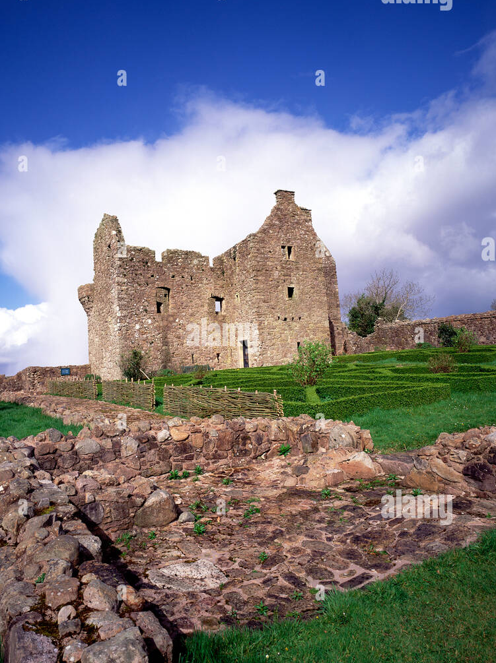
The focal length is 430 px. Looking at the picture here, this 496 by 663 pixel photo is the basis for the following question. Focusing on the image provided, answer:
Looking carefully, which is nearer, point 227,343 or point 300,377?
point 300,377

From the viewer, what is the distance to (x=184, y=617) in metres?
3.59

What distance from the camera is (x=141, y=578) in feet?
14.2

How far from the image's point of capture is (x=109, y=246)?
2961 centimetres

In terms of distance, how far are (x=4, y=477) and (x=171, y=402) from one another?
9.20 metres

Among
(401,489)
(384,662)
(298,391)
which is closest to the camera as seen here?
(384,662)

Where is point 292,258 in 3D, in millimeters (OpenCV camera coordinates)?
(3137, -5214, 32102)

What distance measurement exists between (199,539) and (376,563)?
216 centimetres

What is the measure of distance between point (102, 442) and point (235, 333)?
944 inches

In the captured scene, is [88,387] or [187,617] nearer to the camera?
[187,617]

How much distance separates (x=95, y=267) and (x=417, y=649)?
32.6m

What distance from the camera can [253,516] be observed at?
611cm

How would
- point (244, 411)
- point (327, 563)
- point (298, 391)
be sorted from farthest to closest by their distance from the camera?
point (298, 391)
point (244, 411)
point (327, 563)

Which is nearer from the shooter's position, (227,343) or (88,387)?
(88,387)

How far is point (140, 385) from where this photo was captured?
1773 centimetres

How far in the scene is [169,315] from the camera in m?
31.0

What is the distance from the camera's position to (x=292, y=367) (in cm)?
1785

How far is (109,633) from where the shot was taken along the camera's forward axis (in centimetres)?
235

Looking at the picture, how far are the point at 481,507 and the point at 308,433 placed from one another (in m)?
3.76

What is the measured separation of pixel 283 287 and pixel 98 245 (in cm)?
1374

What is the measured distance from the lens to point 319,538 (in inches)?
208

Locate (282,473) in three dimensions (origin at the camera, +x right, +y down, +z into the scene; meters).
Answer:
(0.65, 2.70, 8.06)

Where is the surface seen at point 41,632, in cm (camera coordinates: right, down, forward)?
(-125, 183, 241)
